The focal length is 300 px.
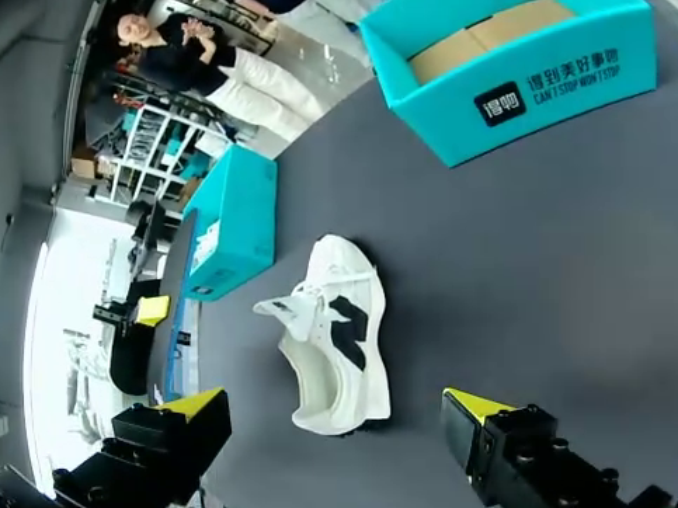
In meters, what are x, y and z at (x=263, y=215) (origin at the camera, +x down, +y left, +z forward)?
(-0.091, 0.174, 0.663)

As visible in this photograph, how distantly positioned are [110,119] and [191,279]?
3.167m

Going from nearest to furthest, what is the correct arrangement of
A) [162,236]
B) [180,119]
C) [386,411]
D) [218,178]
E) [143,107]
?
[386,411]
[218,178]
[143,107]
[180,119]
[162,236]

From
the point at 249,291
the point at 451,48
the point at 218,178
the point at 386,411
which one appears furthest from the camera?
the point at 218,178

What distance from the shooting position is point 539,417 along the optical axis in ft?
0.198

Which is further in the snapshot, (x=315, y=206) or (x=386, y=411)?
(x=315, y=206)

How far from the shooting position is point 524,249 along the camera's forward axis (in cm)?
28.5

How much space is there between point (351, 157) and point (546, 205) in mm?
362

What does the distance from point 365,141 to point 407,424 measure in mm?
475

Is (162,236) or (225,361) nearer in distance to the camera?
(225,361)

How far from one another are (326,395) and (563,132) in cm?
45.3

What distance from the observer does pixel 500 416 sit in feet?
0.225

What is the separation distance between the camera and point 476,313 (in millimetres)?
307

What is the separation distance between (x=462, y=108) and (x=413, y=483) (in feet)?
1.503

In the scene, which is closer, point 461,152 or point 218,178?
point 461,152

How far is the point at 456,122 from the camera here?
0.301 metres

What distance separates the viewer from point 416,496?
0.275 metres

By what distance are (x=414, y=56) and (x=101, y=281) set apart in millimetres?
4450

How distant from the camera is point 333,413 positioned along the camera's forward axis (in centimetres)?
30.2

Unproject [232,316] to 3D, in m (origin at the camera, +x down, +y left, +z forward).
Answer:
(0.161, 0.283, 0.733)

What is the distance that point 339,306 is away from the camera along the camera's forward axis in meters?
0.376

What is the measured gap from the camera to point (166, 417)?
0.067m

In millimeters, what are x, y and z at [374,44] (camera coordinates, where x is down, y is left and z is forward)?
(-331, -54, 375)
